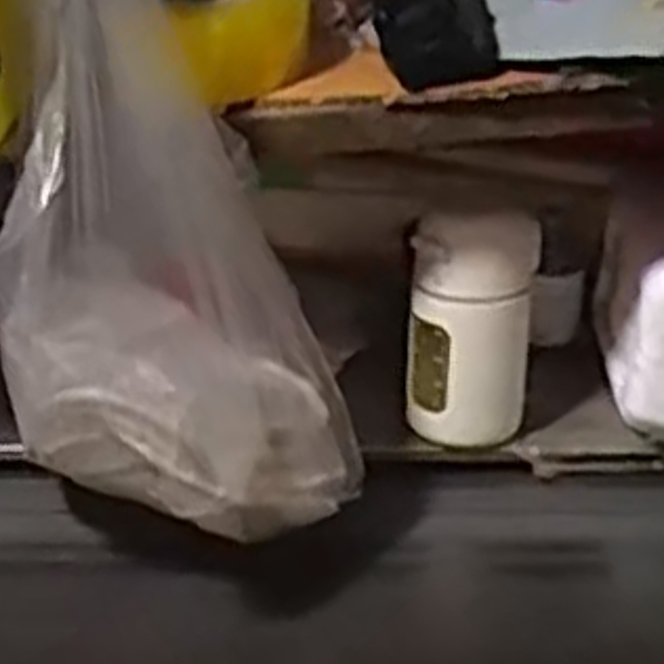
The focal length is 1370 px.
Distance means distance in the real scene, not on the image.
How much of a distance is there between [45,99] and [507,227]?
32.2 centimetres

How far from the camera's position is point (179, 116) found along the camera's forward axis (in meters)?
0.750

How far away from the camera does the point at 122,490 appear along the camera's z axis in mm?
772

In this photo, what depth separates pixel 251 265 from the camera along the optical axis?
727mm

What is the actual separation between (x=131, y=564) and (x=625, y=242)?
1.428 ft

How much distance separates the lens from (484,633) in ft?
2.746

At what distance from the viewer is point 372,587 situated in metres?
0.832

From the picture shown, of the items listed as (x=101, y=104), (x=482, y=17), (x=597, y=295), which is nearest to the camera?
(x=101, y=104)

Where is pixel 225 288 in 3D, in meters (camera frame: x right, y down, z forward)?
(-0.057, -0.023, 0.728)

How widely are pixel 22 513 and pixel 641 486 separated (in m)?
0.404

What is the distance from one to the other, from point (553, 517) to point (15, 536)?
1.130 feet

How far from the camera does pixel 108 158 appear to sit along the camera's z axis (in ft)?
2.387

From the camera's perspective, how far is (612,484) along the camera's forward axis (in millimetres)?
911

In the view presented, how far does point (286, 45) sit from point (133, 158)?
11.2 cm

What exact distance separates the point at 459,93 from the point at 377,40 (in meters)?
0.066

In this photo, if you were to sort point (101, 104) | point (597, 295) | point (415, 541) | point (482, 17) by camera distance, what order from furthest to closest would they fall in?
point (597, 295) > point (415, 541) > point (482, 17) > point (101, 104)

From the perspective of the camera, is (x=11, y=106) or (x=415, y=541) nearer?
(x=11, y=106)

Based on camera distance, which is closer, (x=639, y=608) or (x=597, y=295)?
(x=639, y=608)

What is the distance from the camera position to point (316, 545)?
0.835 m

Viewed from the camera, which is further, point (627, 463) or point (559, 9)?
point (627, 463)

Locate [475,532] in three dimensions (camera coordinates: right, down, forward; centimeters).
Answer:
(9.1, 12.8, 87.7)

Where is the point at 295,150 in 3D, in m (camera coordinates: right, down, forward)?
(-0.022, -0.105, 0.801)

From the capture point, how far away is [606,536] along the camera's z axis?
885 mm
